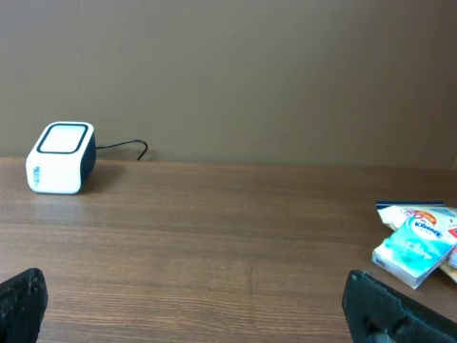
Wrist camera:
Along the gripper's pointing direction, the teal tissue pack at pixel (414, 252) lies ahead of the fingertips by 0.207 meters.
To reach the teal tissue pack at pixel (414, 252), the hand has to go right.
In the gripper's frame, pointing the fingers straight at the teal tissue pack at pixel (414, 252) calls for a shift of 0.247 meters right and 0.156 meters down.
